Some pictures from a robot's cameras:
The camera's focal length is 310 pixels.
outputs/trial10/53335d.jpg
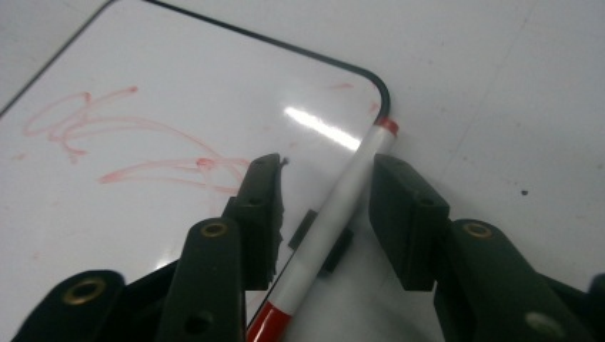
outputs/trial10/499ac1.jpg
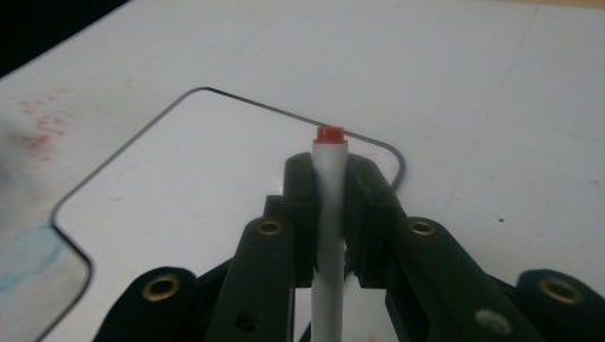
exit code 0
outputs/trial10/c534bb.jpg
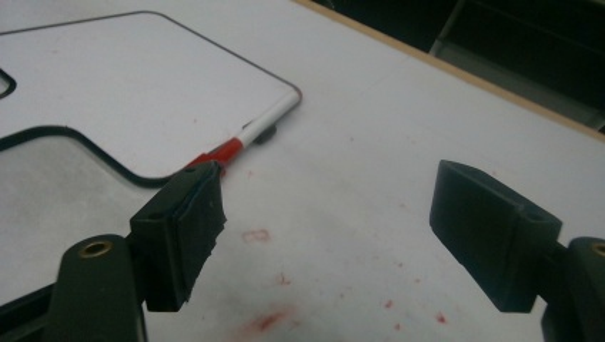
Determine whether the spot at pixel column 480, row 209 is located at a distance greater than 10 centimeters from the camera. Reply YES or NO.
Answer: NO
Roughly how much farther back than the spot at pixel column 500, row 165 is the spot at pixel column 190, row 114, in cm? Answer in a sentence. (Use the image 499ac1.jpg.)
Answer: The gap is 8.1 centimeters.
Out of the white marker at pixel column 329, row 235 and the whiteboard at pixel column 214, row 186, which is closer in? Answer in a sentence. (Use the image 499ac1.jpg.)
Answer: The white marker is nearer.
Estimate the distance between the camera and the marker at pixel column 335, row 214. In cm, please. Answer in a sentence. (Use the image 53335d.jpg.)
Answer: I'd say 9.5 centimeters.
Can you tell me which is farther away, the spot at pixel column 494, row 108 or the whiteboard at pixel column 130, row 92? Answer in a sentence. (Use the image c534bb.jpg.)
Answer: I think the spot at pixel column 494, row 108.
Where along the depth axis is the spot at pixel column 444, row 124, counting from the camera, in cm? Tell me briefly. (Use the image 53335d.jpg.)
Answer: Around 12.3 centimeters.
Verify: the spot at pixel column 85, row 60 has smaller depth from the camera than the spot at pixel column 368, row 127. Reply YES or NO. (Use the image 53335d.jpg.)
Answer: NO
